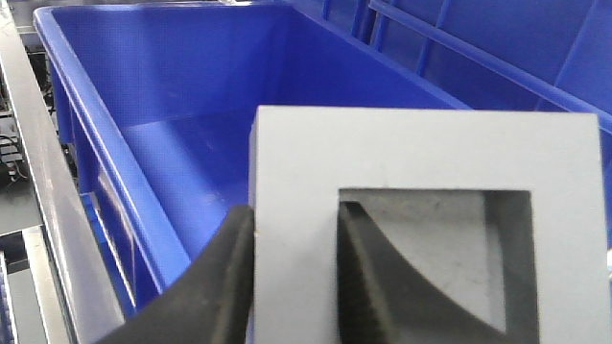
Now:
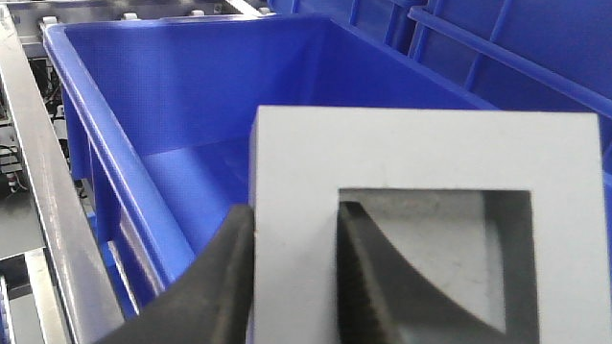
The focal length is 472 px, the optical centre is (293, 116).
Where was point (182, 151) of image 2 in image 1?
[160, 124]
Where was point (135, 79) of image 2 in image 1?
[116, 57]
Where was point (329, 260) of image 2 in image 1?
moved
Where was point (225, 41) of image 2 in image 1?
[197, 26]
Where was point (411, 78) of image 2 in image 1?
[359, 57]
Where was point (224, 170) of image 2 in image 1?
[197, 141]
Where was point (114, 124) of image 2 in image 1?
[89, 84]
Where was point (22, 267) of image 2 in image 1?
[20, 243]
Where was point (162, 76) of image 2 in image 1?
[140, 55]
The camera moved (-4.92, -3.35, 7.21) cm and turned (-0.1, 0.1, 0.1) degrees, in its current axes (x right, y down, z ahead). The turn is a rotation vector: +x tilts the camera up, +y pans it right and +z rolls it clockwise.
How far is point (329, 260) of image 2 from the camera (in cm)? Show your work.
Same point in image 1: it moved, so can't triangulate
Depth by eye: about 11.3 cm
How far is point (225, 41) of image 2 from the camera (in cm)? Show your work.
Same point in image 1: (197, 26)
Lens distortion: small
Without the rotation = (197, 26) rotated by (0.1, -0.1, -0.1) degrees = (196, 25)
Disparity in x = 196 - 225 = -29 px
Pixels from centre = 196 - 293 = -97 px
Depth = (focal length * move right - pixels from centre * move ahead) / disparity = (472 * (-4.92) - (-97) * 7.21) / (-29) = (-2322.24 - (-699.37)) / (-29) = -1622.87 / (-29) = 56.0 cm
